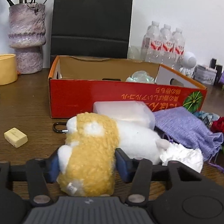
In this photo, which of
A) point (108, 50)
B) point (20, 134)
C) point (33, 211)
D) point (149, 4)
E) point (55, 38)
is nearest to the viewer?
point (33, 211)

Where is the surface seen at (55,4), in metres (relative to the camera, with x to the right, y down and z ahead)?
(-0.162, -0.333, 0.396)

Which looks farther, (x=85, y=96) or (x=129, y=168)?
(x=85, y=96)

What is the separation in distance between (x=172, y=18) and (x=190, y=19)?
0.114 meters

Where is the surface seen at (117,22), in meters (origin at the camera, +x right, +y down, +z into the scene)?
(0.025, -0.288, 0.466)

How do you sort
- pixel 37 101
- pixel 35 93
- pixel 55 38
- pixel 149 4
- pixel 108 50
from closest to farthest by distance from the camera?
pixel 37 101, pixel 35 93, pixel 55 38, pixel 108 50, pixel 149 4

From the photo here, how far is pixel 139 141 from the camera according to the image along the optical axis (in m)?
0.170

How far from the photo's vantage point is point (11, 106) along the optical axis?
283 millimetres

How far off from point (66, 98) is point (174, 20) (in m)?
0.650

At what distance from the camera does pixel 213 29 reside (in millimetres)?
676

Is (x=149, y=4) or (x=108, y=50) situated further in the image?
(x=149, y=4)

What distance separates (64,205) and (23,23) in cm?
51.0

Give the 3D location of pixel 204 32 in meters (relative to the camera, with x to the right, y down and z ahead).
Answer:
(0.497, -0.404, 0.674)

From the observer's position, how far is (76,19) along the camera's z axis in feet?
1.440

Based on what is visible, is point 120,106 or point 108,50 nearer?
point 120,106

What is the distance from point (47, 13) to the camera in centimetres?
48.1

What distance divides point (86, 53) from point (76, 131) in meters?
0.411

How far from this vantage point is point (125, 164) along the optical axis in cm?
10.7

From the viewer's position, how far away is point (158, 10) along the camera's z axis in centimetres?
57.9

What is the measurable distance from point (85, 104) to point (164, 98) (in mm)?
147

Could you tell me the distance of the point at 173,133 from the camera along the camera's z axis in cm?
22.1

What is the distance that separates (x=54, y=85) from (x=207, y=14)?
0.861 m

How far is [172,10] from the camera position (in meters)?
0.589
